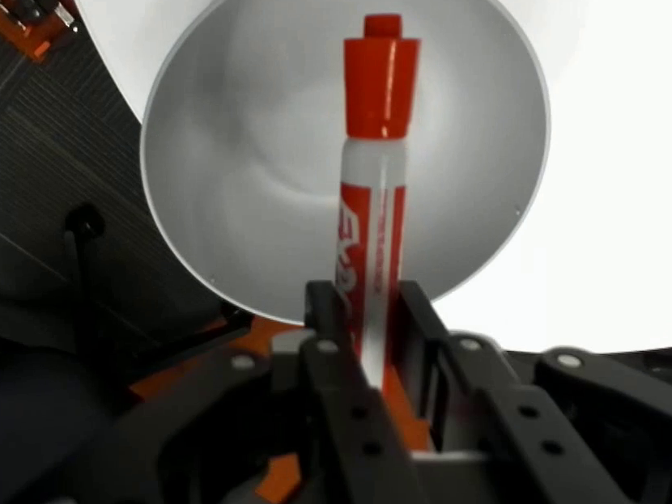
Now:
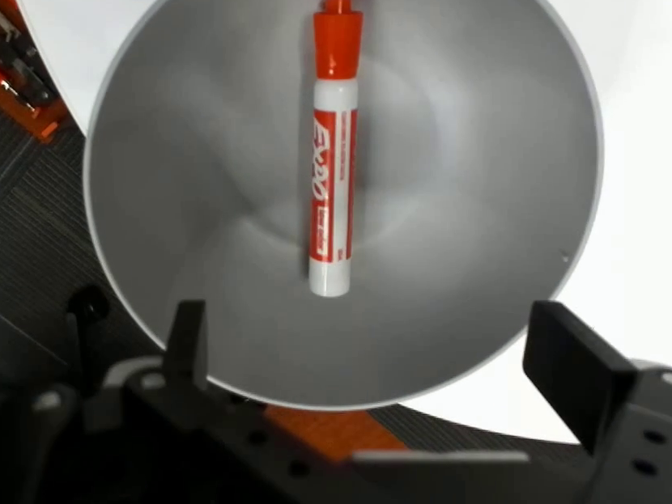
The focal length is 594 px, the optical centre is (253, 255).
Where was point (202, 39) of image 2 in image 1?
[233, 26]
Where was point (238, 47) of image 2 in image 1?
[260, 28]
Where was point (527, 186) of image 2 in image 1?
[493, 150]
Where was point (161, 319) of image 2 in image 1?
[197, 255]
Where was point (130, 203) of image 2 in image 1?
[173, 162]
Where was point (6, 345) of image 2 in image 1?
[6, 261]
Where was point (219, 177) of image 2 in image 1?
[239, 134]
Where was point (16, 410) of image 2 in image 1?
on the gripper
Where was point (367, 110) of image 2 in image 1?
hidden
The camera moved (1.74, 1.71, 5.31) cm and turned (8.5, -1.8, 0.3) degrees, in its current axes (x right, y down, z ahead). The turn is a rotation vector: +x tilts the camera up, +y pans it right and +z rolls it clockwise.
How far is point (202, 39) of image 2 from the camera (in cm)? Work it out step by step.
Match in image 1: (233, 26)
Lens distortion: small
Corrected for the turn = (233, 26) rotated by (-8.5, 1.8, -0.3) degrees = (251, 123)
Shift in y = 123 - 39 = 84 px
Pixels from centre = 123 - 255 = -132 px
Depth = (focal length × move down - pixels from centre × move ahead) / shift = (594 × 1.71 - (-132) × 5.31) / 84 = (1015.74 - (-700.92)) / 84 = 1716.66 / 84 = 20.4 cm
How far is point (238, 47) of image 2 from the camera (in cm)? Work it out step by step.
Match in image 1: (260, 28)
Lens distortion: small
Corrected for the turn = (260, 28) rotated by (-8.5, 1.8, -0.3) degrees = (277, 124)
Shift in y = 124 - 47 = 77 px
Pixels from centre = 124 - 255 = -131 px
Depth = (focal length × move down - pixels from centre × move ahead) / shift = (594 × 1.71 - (-131) × 5.31) / 77 = (1015.74 - (-695.61)) / 77 = 1711.35 / 77 = 22.2 cm
